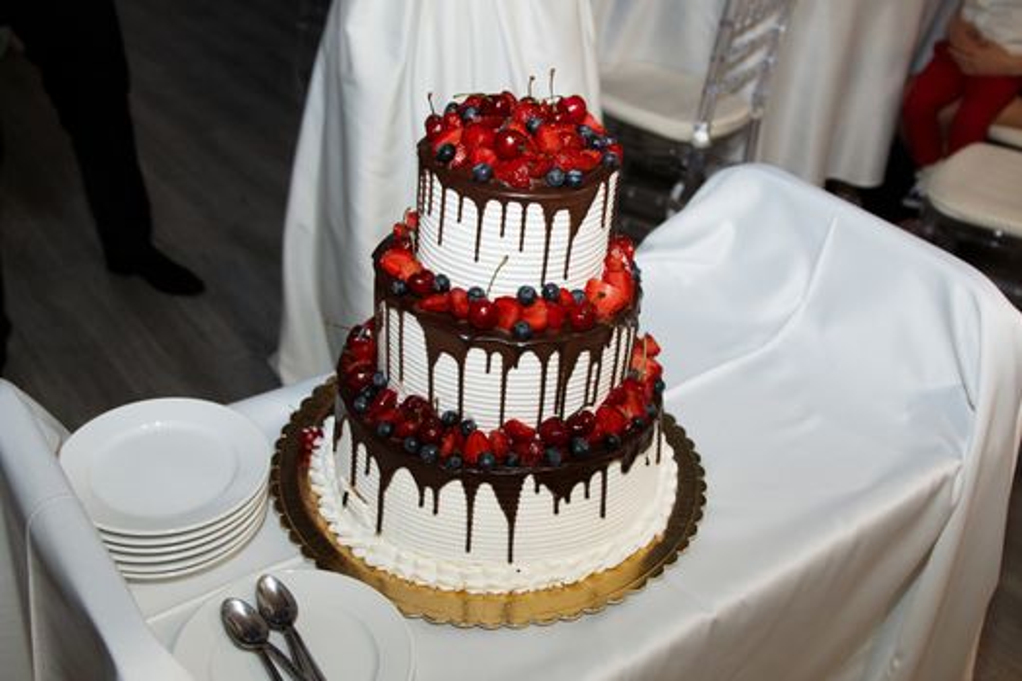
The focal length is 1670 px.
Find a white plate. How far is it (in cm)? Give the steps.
Pixel: (166, 465)
Endpoints: (69, 475), (269, 454)
Apparent size = sqrt((269 - 69)**2 + (475 - 454)**2) = 201 px
True size ~ 18.8 cm
Depth = focal length * true size / apparent size = 1670 * 18.8 / 201 = 156.2 cm
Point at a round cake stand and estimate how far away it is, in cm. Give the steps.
Pixel: (462, 602)
Endpoints: (279, 512), (668, 563)
Apparent size = sqrt((668 - 279)**2 + (563 - 512)**2) = 392 px
True size ~ 36.2 cm
Depth = focal length * true size / apparent size = 1670 * 36.2 / 392 = 154.2 cm
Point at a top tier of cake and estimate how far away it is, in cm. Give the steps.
Pixel: (516, 193)
Endpoints: (419, 215), (616, 170)
Apparent size = sqrt((616 - 419)**2 + (215 - 170)**2) = 202 px
True size ~ 17.7 cm
Depth = focal length * true size / apparent size = 1670 * 17.7 / 202 = 146.3 cm
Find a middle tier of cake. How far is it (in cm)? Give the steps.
Pixel: (501, 364)
Endpoints: (380, 353), (625, 376)
Apparent size = sqrt((625 - 380)**2 + (376 - 353)**2) = 246 px
True size ~ 22.1 cm
Depth = focal length * true size / apparent size = 1670 * 22.1 / 246 = 150.0 cm
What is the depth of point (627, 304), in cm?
151.7
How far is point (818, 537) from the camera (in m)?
1.601
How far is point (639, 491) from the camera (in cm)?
159.9
